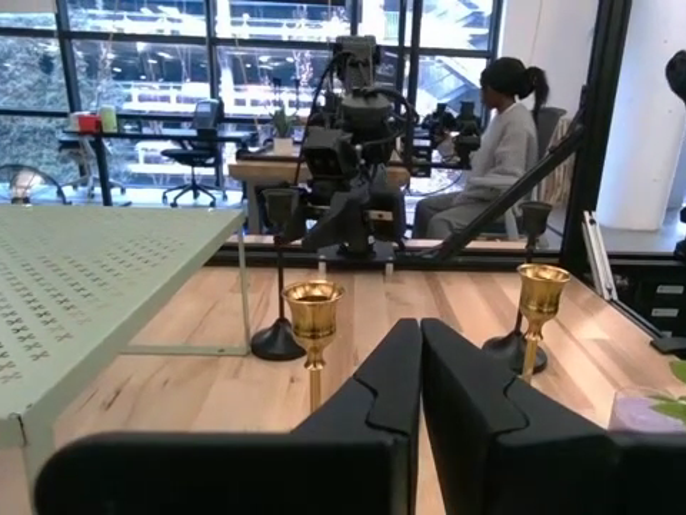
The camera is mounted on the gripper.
distance camera to the gold candle stick holder near 310,295 ... 0.248 m
left or right the gold candle stick holder near 310,295 ... left
